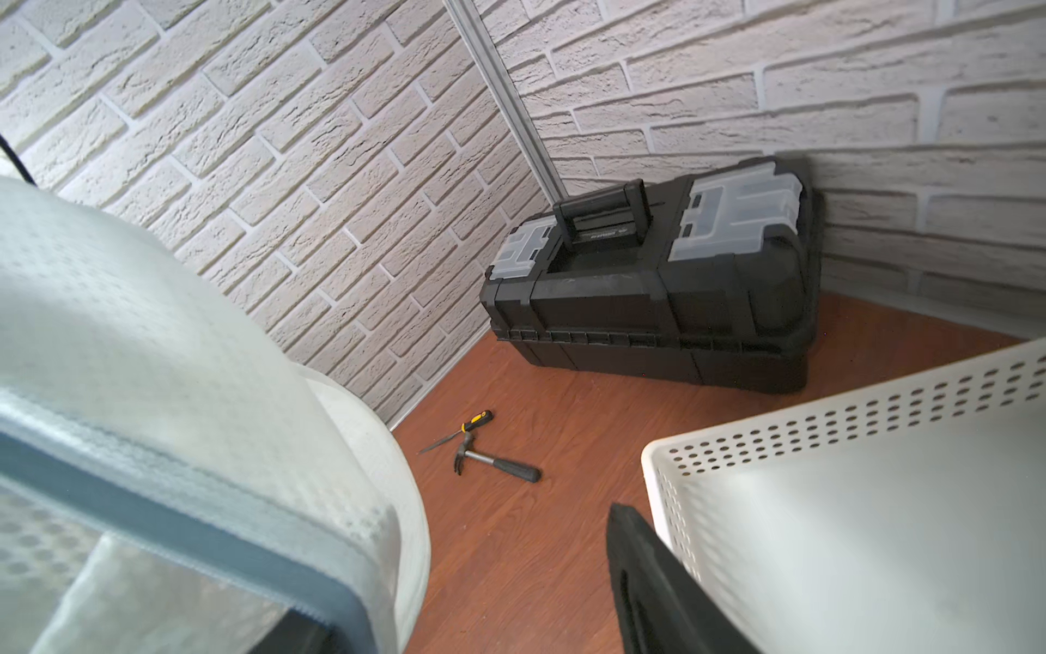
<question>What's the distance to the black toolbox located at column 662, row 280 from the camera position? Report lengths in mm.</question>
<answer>381 mm</answer>
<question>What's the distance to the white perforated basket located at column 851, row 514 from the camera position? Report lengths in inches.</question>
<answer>12.5 in</answer>
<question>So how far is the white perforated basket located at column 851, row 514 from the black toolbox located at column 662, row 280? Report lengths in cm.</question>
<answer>24.7 cm</answer>
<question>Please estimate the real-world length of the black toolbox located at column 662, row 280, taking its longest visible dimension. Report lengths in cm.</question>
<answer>40.3 cm</answer>
